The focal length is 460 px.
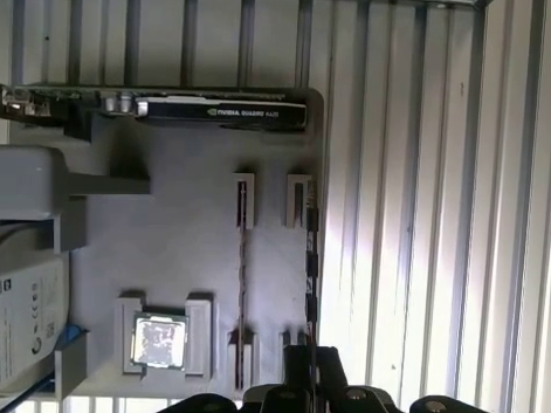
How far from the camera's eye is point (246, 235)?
0.314m

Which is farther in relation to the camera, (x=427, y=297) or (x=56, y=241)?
(x=427, y=297)

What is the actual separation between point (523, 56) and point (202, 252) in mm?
257

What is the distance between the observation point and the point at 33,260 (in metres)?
0.270

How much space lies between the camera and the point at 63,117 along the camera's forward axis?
0.278 metres

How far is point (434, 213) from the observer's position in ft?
1.048

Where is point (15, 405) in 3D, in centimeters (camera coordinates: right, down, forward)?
(-14.7, 11.3, 25.8)

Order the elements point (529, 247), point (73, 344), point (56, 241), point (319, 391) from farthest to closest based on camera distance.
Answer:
point (529, 247), point (73, 344), point (56, 241), point (319, 391)

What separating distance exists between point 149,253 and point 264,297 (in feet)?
0.278

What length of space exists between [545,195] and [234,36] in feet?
0.794

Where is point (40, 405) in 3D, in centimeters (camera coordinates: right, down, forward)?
(-17.0, 14.3, 32.8)

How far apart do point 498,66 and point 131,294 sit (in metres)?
0.296

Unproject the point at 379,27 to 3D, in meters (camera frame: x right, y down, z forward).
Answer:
(0.070, -0.121, 0.313)

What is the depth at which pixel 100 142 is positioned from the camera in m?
0.312

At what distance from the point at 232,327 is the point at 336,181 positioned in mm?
123

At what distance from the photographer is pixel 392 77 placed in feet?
1.033

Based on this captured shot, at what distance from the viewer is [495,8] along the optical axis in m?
0.313

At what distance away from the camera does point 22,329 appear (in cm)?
26.0

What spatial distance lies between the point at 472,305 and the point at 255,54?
0.231m

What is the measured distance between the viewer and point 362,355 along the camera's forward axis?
32.4cm

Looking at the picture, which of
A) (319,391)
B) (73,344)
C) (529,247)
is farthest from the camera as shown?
(529,247)

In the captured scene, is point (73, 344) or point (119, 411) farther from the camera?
point (119, 411)
